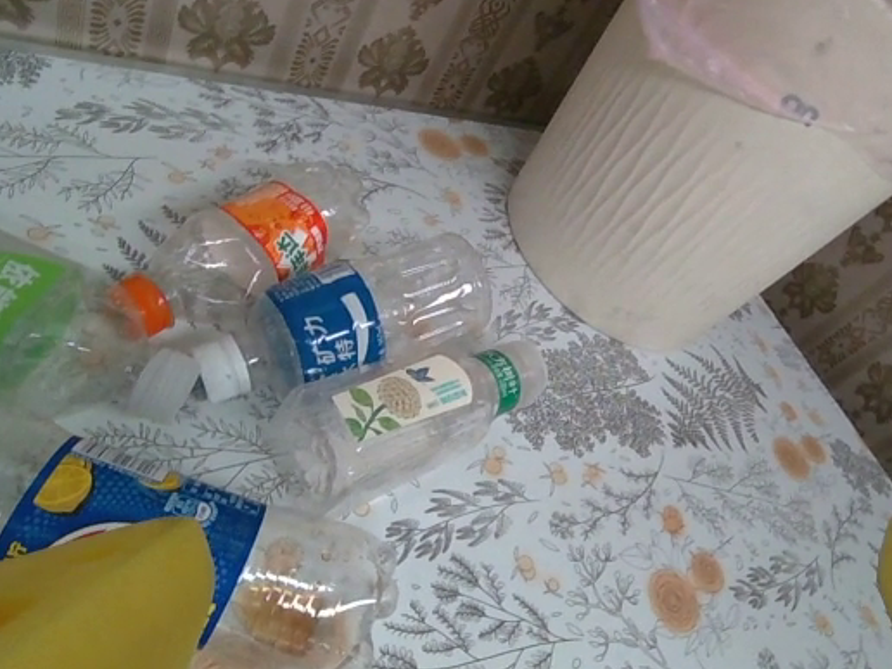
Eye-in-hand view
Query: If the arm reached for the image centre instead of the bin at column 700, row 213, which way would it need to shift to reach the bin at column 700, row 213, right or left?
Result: right
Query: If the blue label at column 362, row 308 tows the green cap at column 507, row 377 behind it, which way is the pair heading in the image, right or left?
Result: left
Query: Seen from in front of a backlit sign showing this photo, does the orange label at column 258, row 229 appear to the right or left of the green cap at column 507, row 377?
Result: left
